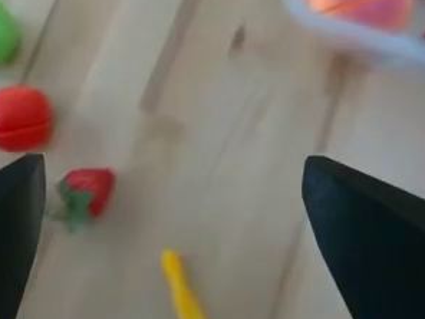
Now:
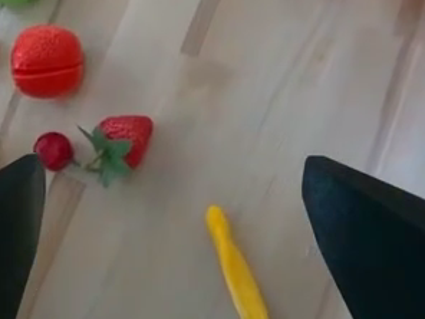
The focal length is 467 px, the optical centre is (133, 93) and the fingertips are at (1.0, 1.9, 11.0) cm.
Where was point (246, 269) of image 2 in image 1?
[198, 307]
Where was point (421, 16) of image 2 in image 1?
[346, 78]
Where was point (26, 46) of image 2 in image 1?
[0, 105]
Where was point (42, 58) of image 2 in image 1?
[14, 116]
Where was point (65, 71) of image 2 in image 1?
[35, 127]
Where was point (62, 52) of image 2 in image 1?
[32, 110]
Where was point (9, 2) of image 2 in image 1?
out of view
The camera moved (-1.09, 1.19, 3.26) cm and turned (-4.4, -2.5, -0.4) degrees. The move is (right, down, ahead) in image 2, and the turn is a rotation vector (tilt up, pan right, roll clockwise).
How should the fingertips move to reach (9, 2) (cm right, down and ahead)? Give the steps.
In image 1: out of view, so can't triangulate
Depth ≈ 30.3 cm
Right of the camera = (x - centre x) × depth / focal length = (9 - 133) × 30.3 / 467 = -8.0 cm
Down from the camera = (y - centre y) × depth / focal length = (2 - 93) × 30.3 / 467 = -5.9 cm
Offset = (right, down, depth) - fingertips = (-8.0, -5.9, 30.3) - (1.0, 1.9, 11.0) = (-9.0, -7.8, 19.3) cm
Would closing now pinch that exact spot? no
